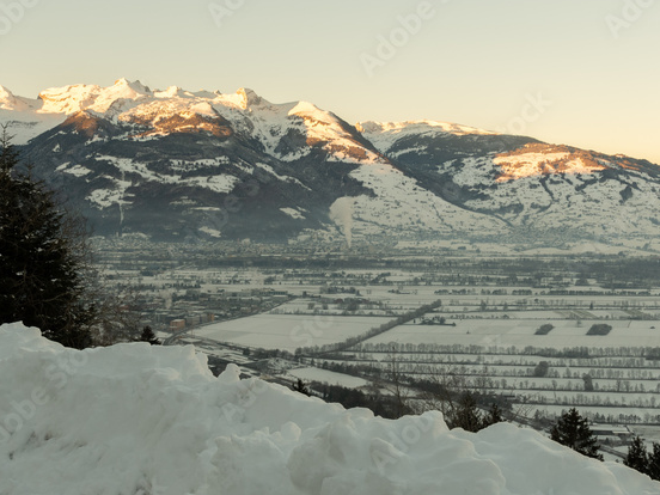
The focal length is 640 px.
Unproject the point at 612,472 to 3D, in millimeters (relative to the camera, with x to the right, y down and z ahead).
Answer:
(2472, 1952, 5716)

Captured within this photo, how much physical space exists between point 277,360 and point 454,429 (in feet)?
197

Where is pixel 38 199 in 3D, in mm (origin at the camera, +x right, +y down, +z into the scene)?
(-8592, -1468, 19198)

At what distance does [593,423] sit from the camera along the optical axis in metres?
51.4

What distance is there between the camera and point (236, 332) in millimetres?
79473

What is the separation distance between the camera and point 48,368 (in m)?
8.52

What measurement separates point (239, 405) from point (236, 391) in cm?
21

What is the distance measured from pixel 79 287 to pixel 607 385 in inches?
2306

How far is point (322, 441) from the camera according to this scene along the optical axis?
17.2 feet

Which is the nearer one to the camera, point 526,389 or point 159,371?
point 159,371

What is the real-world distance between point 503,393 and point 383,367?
12.6 m

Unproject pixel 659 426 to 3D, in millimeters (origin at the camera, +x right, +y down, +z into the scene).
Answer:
(26572, 14286, 52372)

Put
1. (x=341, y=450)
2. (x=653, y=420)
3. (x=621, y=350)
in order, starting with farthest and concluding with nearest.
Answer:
1. (x=621, y=350)
2. (x=653, y=420)
3. (x=341, y=450)

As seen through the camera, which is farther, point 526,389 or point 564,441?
point 526,389

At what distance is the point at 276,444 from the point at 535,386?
61772mm

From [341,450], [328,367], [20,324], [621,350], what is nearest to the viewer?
[341,450]

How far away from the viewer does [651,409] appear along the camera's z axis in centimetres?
5695

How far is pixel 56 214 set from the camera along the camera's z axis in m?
19.5

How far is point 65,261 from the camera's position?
19341 millimetres

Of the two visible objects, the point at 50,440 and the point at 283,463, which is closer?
the point at 283,463

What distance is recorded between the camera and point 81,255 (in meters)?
23.4

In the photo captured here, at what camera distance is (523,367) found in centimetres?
7111

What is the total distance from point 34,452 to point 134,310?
19.4 meters
